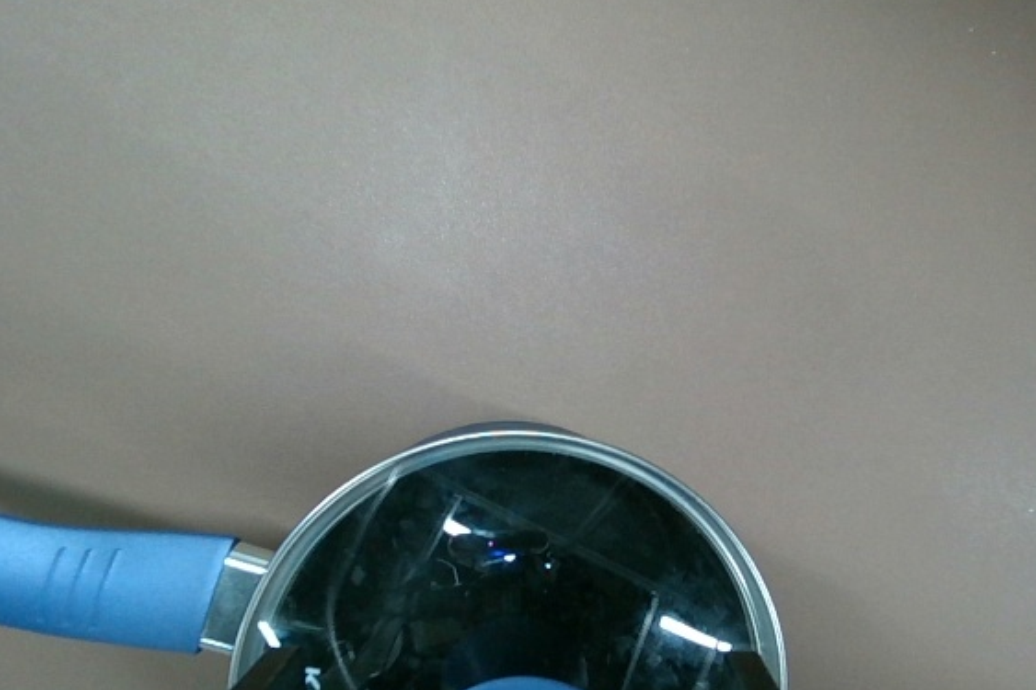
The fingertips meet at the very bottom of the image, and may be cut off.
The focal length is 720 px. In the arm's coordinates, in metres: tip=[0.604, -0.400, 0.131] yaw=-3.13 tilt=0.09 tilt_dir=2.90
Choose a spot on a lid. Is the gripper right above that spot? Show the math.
Lid: pixel (492, 552)
Where the gripper would land: (512, 564)
Gap right in the picture ≈ -0.006 m
Gap up in the picture ≈ 0.004 m
Picture right, in the arm's axes = (cos(yaw), sin(yaw)) = (cos(-3.13), sin(-3.13)) = (-1.000, -0.012)
Picture up, in the arm's axes = (-sin(yaw), cos(yaw)) = (0.012, -1.000)
Move = gap right · picture right + gap up · picture up = -0.006 · (-1.000, -0.012) + 0.004 · (0.012, -1.000) = (0.006, -0.004) m
Target = tip + move = (0.604, -0.400) + (0.006, -0.004) = (0.610, -0.404) m
Distance to move = √(0.006² + (-0.004)²) = 0.007 m
Lined up (within 0.02 m)? 0.007 < 0.02, so yes
